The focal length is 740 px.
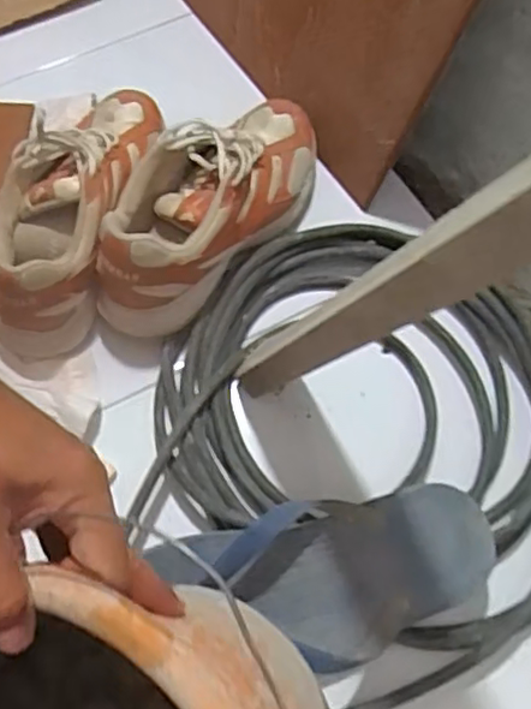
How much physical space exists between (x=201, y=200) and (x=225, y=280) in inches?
3.19

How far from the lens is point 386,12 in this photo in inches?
24.62

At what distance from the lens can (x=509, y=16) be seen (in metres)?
0.58

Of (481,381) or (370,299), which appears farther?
(481,381)

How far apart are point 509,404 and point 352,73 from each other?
0.33 metres

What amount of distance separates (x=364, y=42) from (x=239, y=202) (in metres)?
0.19

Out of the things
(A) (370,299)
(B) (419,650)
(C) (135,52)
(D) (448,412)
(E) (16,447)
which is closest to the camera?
(E) (16,447)

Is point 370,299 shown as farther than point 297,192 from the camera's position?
No

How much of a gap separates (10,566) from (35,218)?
38.5 centimetres

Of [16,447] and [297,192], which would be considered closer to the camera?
[16,447]

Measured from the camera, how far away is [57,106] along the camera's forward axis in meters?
0.74

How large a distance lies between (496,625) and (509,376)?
0.21m

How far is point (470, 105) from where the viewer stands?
689 millimetres

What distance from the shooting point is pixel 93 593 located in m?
0.31

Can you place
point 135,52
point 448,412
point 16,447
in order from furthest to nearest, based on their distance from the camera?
point 135,52, point 448,412, point 16,447

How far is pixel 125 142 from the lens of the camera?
0.67 m

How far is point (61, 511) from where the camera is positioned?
0.32 metres

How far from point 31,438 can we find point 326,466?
34.3cm

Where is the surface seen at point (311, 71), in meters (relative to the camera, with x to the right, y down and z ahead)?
(0.046, -0.287, 0.736)

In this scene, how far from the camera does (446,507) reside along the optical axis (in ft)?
1.85

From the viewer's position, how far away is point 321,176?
2.454ft

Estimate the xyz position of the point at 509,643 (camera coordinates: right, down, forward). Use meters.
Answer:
(0.174, 0.206, 0.579)

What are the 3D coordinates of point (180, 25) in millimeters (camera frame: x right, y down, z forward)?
(-100, -390, 845)
